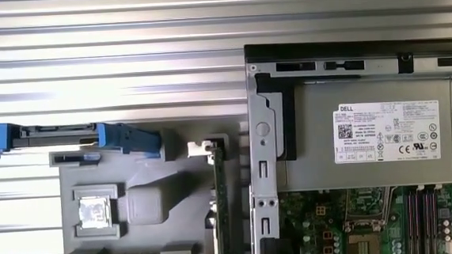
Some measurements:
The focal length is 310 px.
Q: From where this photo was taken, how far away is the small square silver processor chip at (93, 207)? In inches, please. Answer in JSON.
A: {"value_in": 14.1}
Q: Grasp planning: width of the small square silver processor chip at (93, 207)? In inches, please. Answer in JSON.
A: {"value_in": 1.4}
